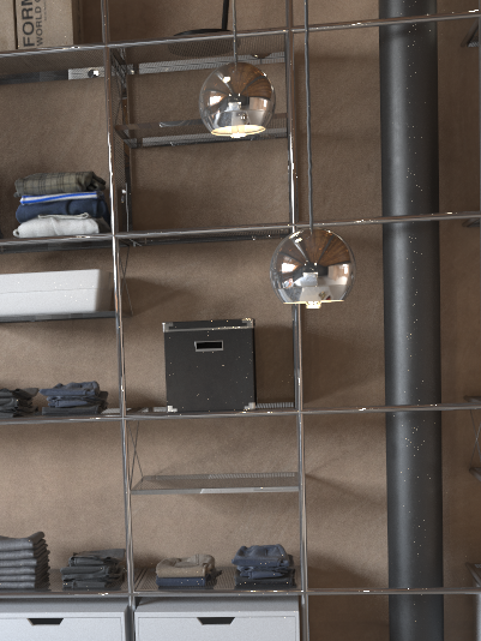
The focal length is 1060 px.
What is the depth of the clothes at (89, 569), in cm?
369.7
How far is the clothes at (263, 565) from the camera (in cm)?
357.3
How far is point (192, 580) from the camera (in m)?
3.61
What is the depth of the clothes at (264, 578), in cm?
359.4
